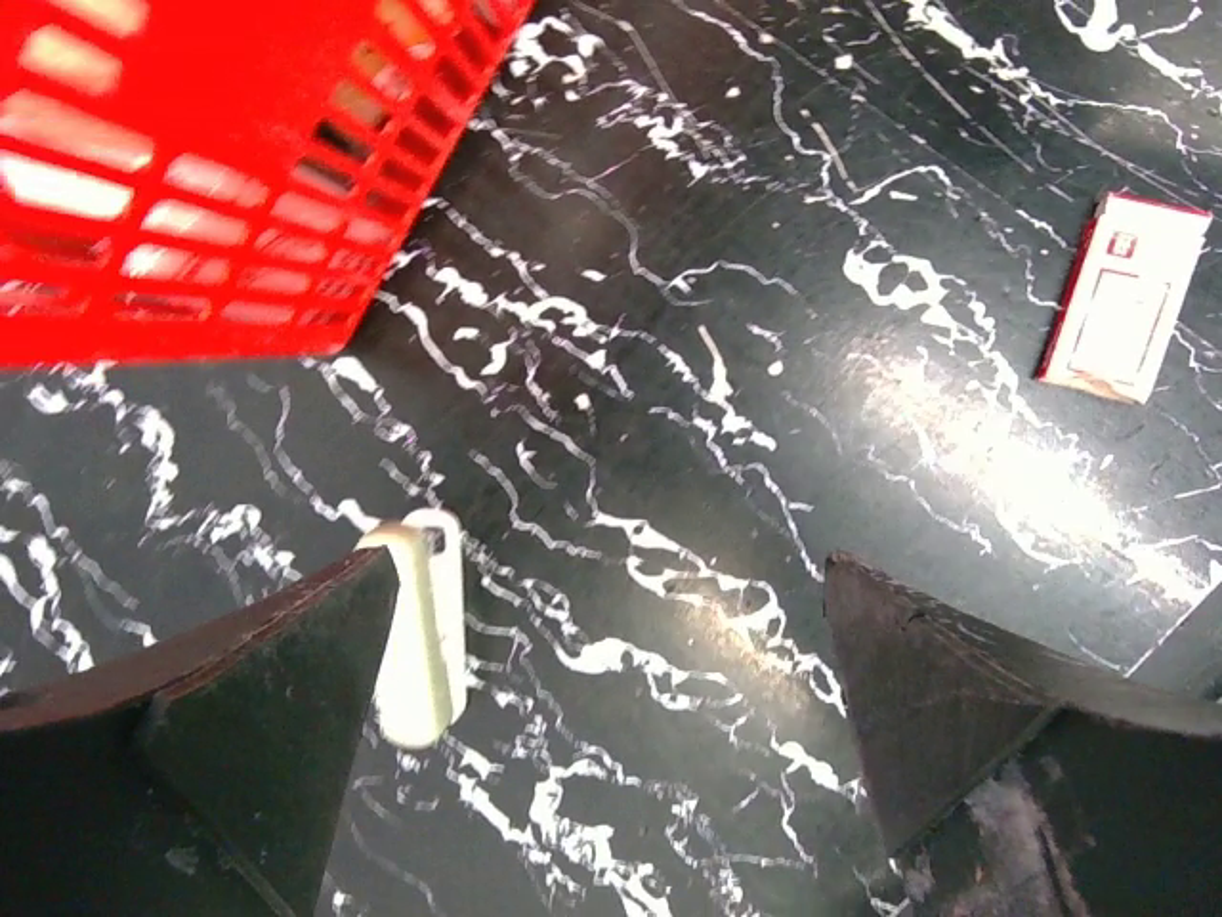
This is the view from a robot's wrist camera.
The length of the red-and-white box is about 3.0 in.
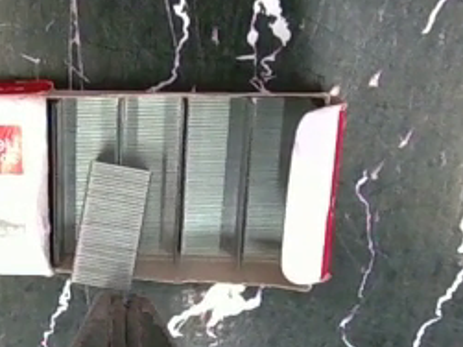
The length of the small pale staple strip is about 1.0 in.
